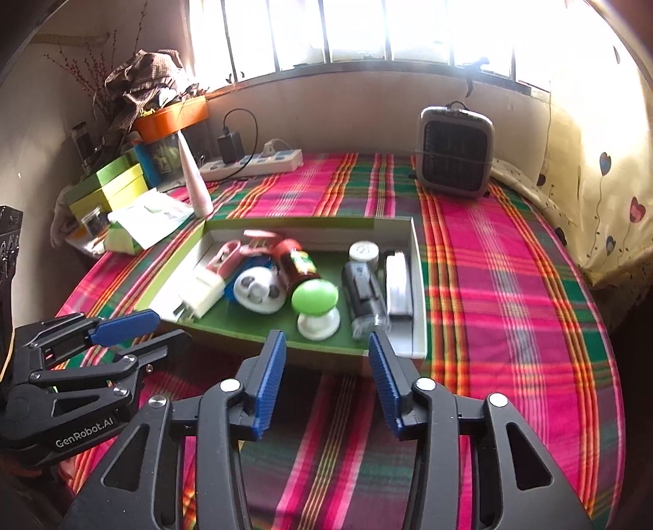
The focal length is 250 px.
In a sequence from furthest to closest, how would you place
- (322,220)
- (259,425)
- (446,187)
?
(446,187) → (322,220) → (259,425)

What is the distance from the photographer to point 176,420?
0.201 feet

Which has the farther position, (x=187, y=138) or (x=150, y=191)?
(x=187, y=138)

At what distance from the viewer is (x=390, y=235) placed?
0.25 m

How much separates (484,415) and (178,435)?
10.3cm

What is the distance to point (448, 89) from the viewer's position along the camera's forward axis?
368mm

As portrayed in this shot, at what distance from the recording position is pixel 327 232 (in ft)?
0.85

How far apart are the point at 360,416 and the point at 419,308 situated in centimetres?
8.5

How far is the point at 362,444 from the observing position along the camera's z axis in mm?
127

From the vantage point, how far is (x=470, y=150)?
0.28 meters

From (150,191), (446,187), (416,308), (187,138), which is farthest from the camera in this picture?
(187,138)

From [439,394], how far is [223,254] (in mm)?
245

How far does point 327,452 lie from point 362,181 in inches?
14.83

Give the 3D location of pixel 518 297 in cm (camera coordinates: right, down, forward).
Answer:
(18.6, 2.3, 18.7)

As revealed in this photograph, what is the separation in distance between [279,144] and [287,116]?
109mm

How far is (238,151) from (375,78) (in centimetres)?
34.2

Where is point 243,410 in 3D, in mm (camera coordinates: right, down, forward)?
(-27, 45, 71)

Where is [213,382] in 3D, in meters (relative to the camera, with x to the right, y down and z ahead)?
(-0.085, 0.083, 0.166)

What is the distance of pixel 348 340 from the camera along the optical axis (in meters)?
0.18

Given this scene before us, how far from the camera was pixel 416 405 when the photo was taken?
0.233 ft

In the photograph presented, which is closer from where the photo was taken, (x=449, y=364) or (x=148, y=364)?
(x=148, y=364)

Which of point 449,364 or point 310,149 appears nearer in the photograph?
point 449,364

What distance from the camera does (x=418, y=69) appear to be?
36.5 cm
